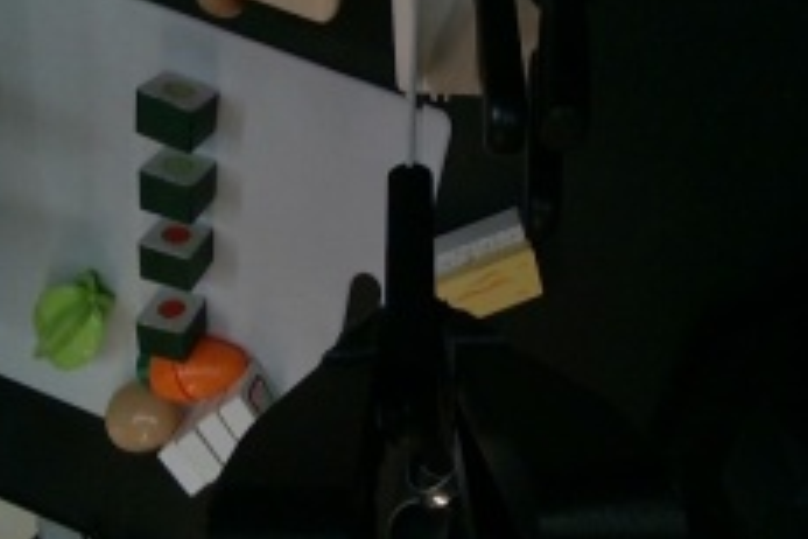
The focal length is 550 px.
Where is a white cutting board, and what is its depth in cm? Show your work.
Location: (36, 68)
Endpoints: (49, 391), (188, 17)
Apparent size = √((188 − 49)² + (391 − 17)²) = 399 px
Real size ≈ 28.6 cm
Distance from the camera = focal length × real size ÷ apparent size = 550 × 28.6 ÷ 399 = 39.4 cm
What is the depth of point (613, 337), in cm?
36.5
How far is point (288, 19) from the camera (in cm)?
33.0
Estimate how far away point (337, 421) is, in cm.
8.9
